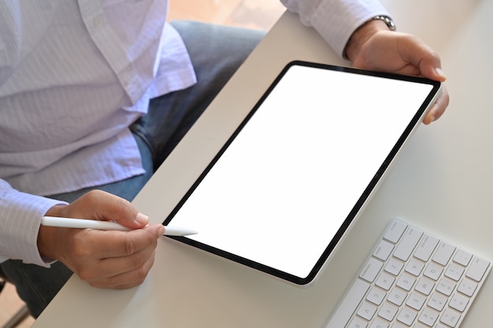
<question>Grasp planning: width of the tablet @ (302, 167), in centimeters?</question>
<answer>About 16.7 cm</answer>
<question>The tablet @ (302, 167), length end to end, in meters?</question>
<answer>About 0.278 m</answer>
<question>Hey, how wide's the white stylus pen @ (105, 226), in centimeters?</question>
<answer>About 0.7 cm</answer>
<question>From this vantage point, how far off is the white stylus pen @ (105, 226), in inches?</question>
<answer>About 33.8 in</answer>
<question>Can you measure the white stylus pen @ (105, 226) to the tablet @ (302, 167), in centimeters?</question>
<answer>About 20.4 cm</answer>
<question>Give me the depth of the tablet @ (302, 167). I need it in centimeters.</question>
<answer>About 88.5 cm</answer>
